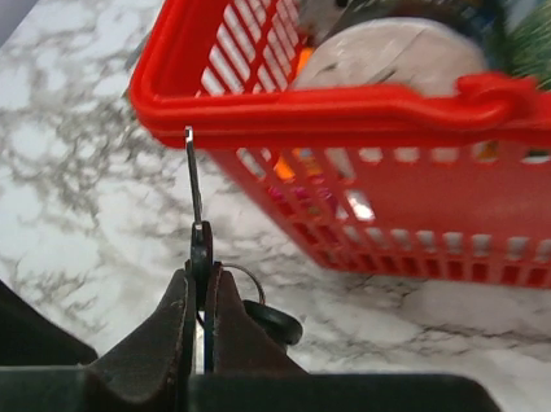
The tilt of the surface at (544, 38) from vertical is 62 degrees.
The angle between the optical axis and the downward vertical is 34 degrees.
